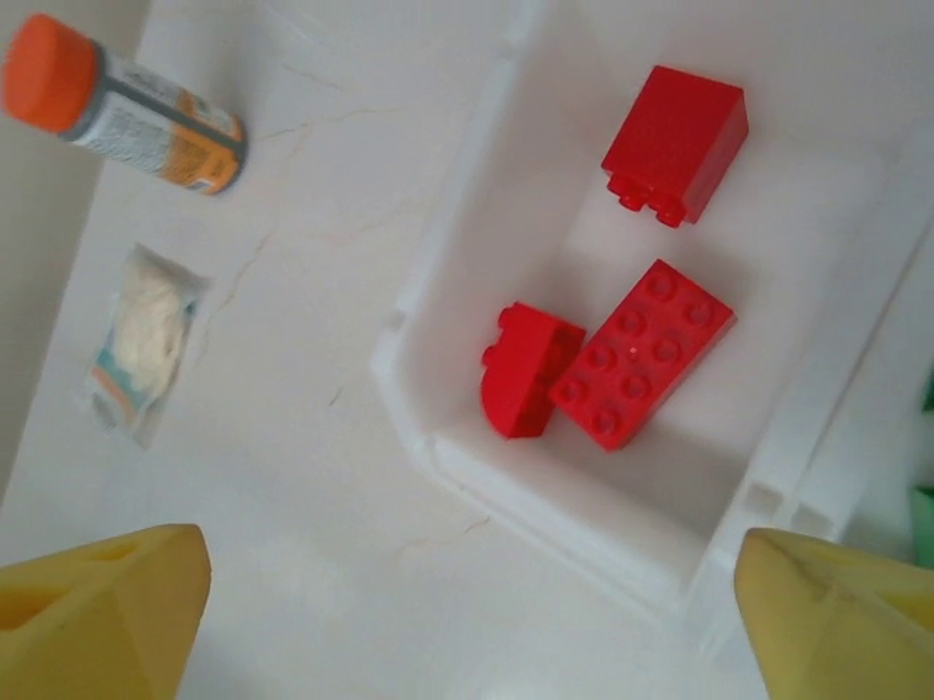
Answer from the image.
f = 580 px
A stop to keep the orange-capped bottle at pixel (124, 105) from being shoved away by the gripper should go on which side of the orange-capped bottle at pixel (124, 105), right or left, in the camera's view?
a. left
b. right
a

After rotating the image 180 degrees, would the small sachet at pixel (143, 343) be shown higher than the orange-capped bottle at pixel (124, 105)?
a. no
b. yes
b

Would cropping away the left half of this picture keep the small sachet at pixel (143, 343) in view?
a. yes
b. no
b

